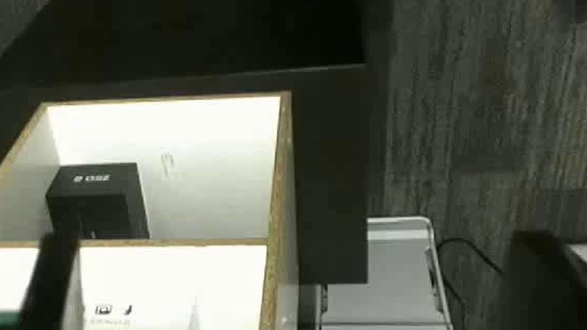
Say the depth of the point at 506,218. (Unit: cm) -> Roughly 142 cm
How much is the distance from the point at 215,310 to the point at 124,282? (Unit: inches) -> Roughly 3 in
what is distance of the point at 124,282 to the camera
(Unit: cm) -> Roughly 64 cm
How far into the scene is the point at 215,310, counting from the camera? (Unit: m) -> Roughly 0.64 m
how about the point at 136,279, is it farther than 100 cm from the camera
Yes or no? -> No
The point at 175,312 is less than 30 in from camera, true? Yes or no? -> Yes
